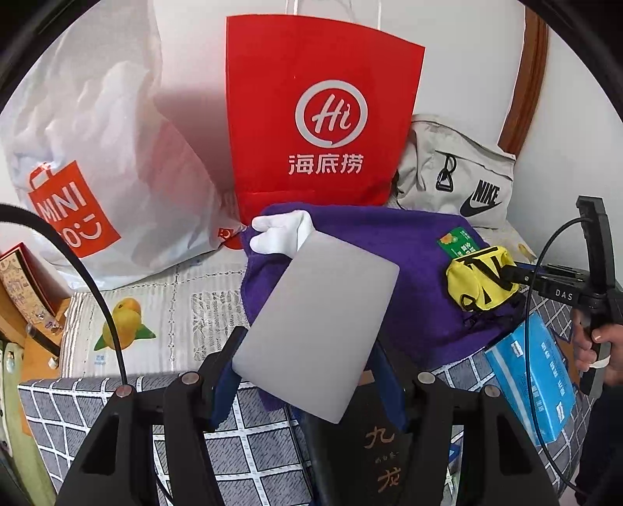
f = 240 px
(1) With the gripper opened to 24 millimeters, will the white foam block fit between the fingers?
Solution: No.
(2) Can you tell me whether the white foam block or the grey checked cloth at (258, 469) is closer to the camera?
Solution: The white foam block.
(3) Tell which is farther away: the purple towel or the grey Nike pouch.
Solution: The grey Nike pouch.
